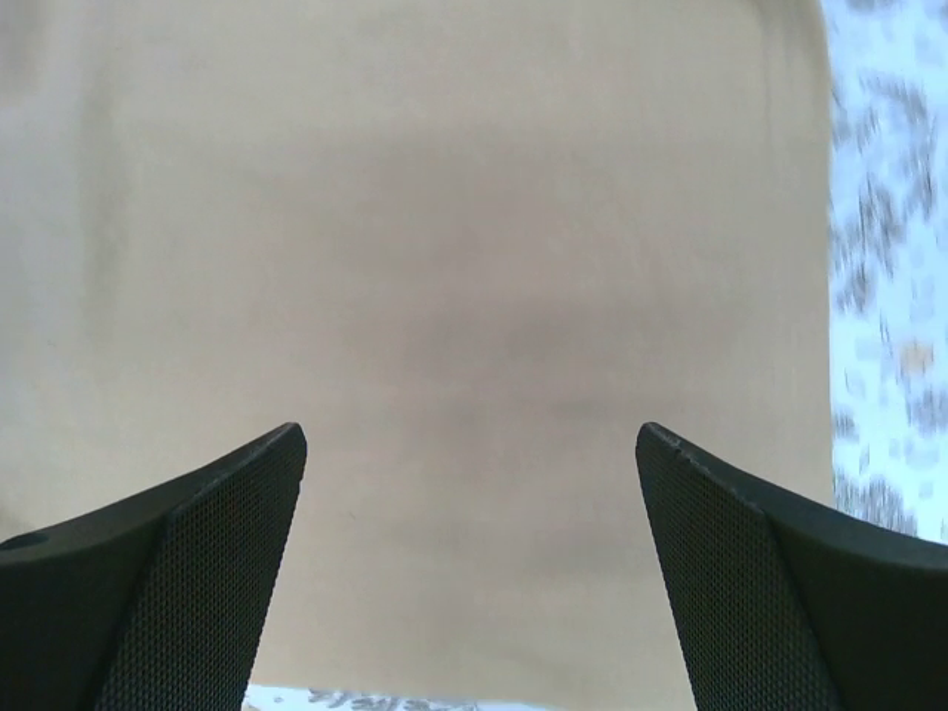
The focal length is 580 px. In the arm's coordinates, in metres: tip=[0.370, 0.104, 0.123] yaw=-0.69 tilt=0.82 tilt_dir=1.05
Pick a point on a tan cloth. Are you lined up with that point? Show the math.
Tan cloth: pixel (468, 237)
Spot straight below the gripper: (517, 390)
Error right in the picture ≈ -0.021 m
Error up in the picture ≈ 0.066 m
Picture right, in the arm's axes = (cos(yaw), sin(yaw)) = (cos(-0.69), sin(-0.69)) = (0.771, -0.637)
Picture up, in the arm's axes = (-sin(yaw), cos(yaw)) = (0.637, 0.771)
Move = error right * picture right + error up * picture up = -0.021 * (0.771, -0.637) + 0.066 * (0.637, 0.771) = (0.026, 0.064) m
Goal = tip + move = (0.370, 0.104) + (0.026, 0.064) = (0.396, 0.168) m
Distance to move = sqrt(0.026^2 + 0.064^2) = 0.069 m
Lined up (within 0.02 m)? 0.069 >= 0.02, so no
